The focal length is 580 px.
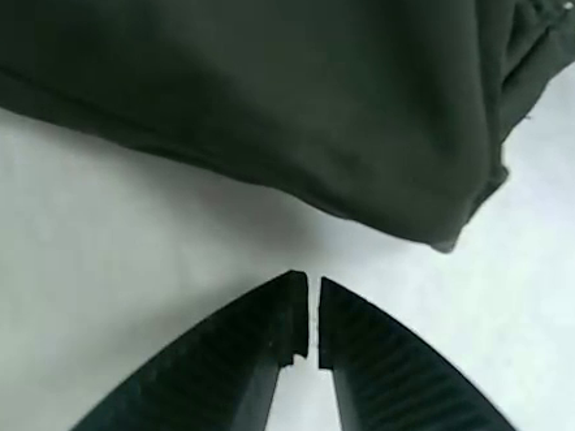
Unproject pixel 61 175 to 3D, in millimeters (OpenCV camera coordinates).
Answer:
(-48, -9, 131)

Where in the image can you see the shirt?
(234,26)

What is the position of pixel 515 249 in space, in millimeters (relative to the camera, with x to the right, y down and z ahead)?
(53, 8, 133)

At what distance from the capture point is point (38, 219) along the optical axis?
0.13 m

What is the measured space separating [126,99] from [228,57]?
0.95 inches

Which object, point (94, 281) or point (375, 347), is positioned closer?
point (375, 347)

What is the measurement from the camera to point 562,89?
0.431 ft

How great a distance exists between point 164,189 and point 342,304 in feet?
0.15

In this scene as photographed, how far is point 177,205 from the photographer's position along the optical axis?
0.432ft

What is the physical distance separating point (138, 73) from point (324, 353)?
0.07 m

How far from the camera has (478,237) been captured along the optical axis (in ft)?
0.43

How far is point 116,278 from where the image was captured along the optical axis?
0.13m

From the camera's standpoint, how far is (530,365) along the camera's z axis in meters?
0.13

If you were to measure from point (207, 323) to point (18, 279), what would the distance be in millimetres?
46

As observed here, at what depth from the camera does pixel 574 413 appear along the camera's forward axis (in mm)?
134

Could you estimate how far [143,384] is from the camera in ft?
0.32

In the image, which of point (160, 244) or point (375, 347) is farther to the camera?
point (160, 244)
